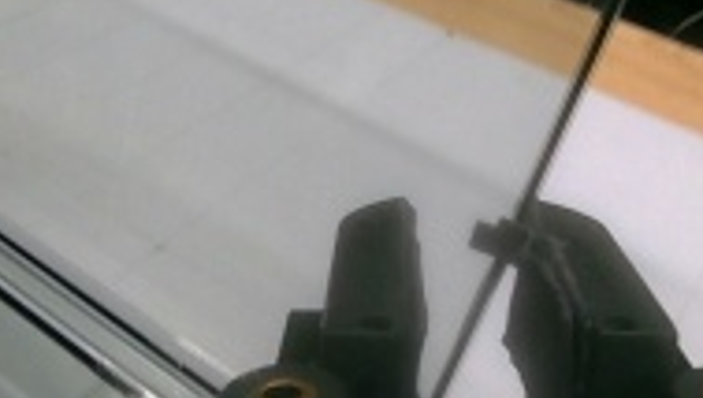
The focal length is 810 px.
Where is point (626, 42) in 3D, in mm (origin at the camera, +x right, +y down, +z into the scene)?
(123, -69, 357)

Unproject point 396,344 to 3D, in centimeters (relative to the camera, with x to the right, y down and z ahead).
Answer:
(0.4, 1.4, 7.6)

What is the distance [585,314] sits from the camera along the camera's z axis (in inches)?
3.04

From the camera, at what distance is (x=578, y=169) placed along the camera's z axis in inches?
9.98

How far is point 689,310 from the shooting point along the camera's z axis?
0.210 metres

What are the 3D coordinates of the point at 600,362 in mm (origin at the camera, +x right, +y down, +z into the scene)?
(23, 15, 74)

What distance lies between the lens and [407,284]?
86 millimetres

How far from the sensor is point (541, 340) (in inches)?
3.46

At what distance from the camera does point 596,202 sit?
0.794ft

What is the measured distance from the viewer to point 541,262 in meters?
0.092

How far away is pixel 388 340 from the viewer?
0.248 feet

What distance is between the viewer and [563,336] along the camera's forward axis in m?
0.080
